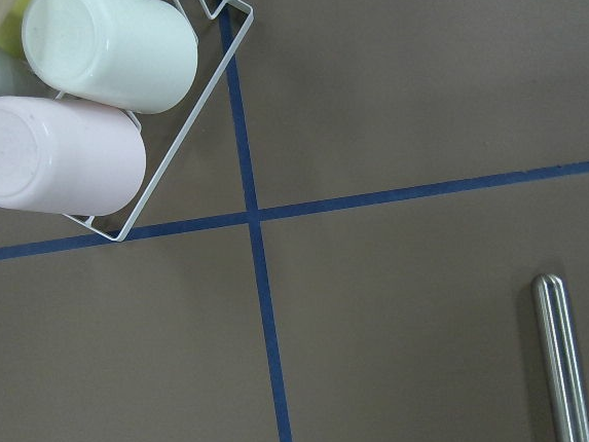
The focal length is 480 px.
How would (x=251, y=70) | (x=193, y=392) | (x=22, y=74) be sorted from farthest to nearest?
(x=251, y=70) → (x=193, y=392) → (x=22, y=74)

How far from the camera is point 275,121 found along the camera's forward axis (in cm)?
40.9

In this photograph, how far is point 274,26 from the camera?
41.7 centimetres

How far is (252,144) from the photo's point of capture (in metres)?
0.406

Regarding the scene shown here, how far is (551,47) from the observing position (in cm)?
42.5

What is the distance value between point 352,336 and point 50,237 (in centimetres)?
26.2

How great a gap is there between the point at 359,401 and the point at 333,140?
0.217 meters

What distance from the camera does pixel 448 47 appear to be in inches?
16.58

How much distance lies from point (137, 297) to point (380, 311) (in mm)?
201

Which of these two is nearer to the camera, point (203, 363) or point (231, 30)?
point (203, 363)

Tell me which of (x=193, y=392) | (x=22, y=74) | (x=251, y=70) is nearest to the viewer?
(x=22, y=74)

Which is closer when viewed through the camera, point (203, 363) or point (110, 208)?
point (110, 208)

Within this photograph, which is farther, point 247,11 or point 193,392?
point 247,11

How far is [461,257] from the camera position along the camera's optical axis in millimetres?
404

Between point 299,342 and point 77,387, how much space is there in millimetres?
183

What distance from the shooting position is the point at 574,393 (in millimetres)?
379

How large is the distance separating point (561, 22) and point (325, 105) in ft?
0.732

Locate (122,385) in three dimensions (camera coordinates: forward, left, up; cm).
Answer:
(38.2, 13.9, -13.4)

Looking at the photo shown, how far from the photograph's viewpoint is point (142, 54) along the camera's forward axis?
270 mm

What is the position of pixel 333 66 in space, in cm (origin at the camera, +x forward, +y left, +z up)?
(41.5, -3.4, 13.4)

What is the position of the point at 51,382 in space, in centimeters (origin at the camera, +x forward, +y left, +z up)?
(38.0, 19.6, -13.1)

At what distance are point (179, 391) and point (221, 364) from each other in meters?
0.040

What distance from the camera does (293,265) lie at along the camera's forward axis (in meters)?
0.397
